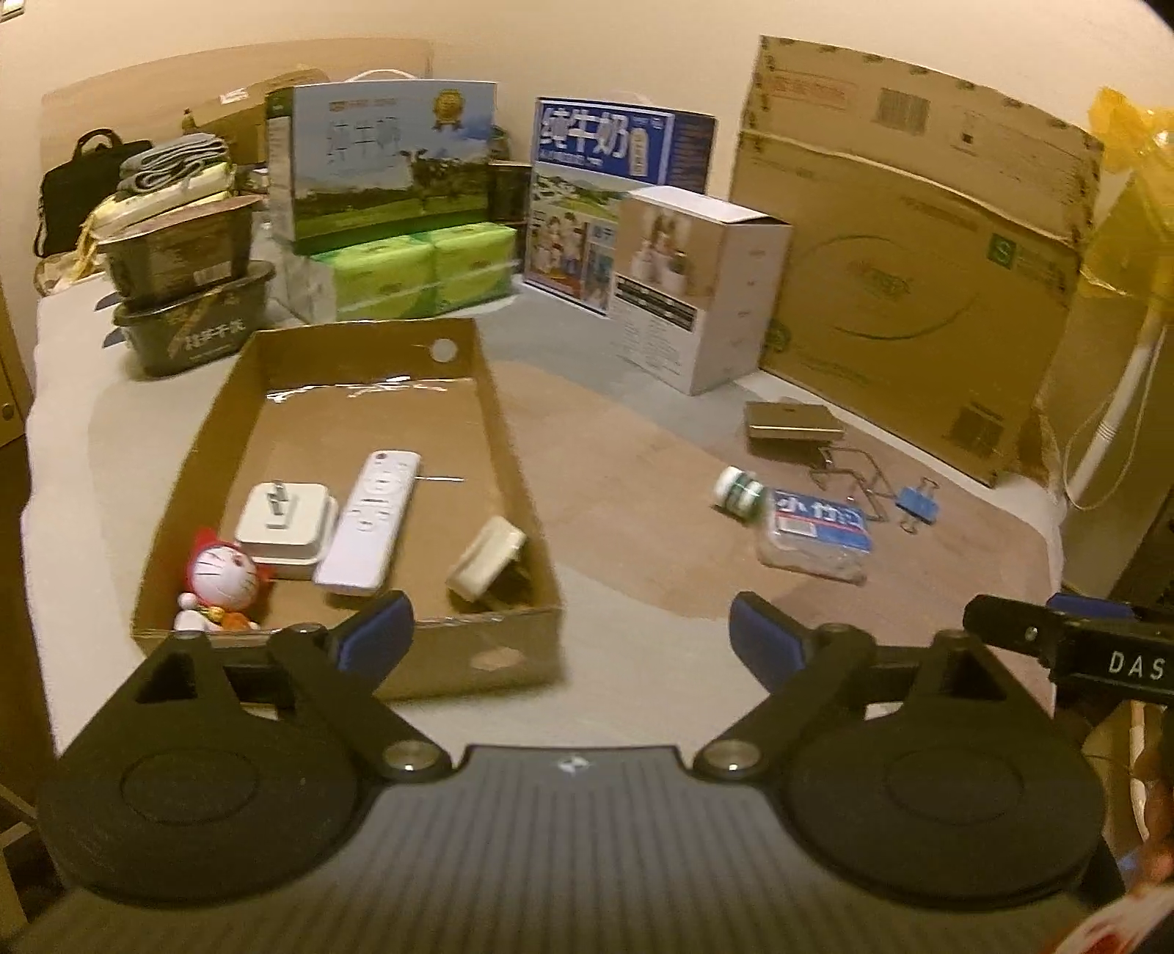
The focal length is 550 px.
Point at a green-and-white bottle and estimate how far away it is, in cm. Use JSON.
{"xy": [739, 494], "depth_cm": 39.0}
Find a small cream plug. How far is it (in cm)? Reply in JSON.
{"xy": [485, 562], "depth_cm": 29.2}
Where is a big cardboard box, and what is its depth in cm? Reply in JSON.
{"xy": [910, 250], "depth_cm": 44.3}
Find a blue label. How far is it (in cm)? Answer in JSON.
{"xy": [819, 536], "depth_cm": 34.8}
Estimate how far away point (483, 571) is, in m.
0.290
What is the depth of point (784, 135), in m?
0.485
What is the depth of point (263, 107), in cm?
100.8
